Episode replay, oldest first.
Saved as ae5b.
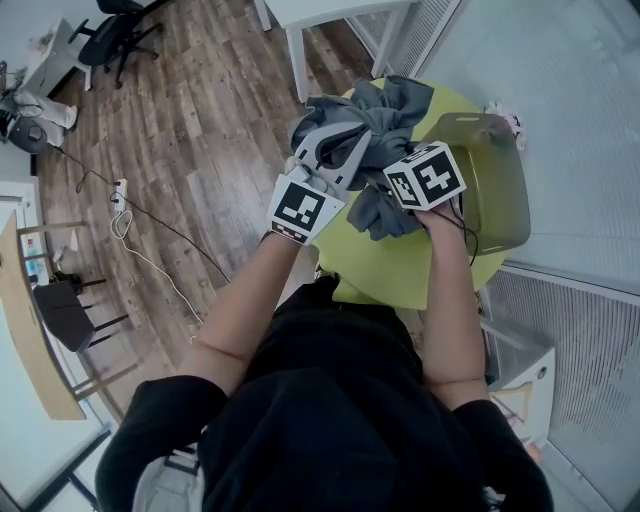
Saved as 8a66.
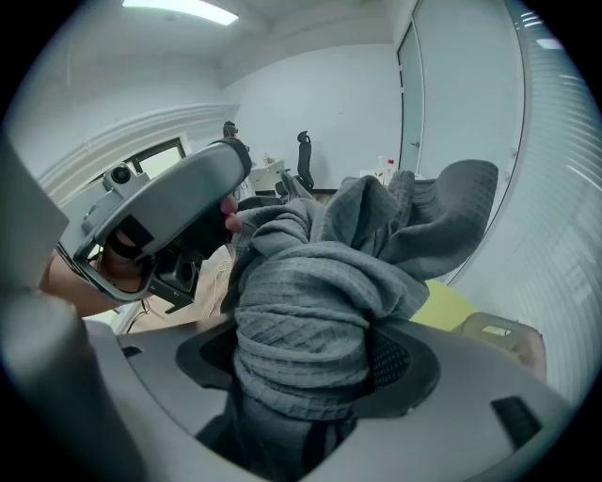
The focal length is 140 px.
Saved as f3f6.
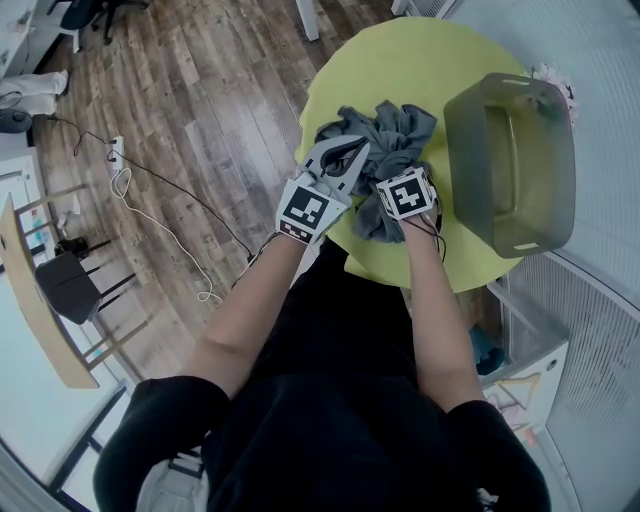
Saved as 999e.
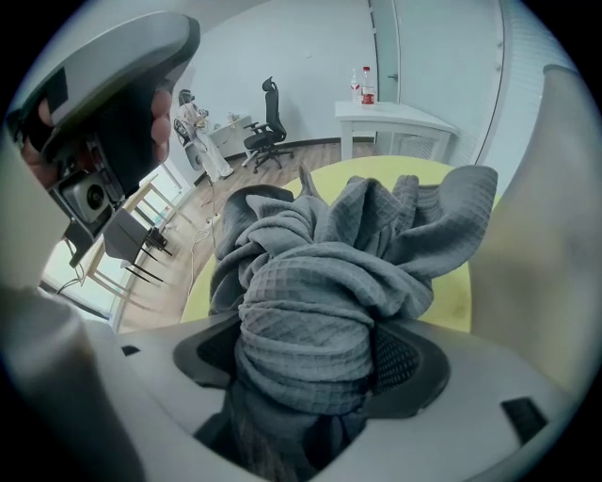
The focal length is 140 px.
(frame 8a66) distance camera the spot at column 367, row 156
~1.97 m.

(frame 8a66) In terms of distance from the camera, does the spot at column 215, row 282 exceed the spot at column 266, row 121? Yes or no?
No.

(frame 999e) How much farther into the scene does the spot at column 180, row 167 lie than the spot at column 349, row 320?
~1.95 m.

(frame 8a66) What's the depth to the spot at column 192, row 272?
~0.12 m.

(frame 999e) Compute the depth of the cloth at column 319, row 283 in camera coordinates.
~0.08 m.

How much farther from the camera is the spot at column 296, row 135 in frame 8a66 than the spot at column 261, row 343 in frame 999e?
2.02 m.

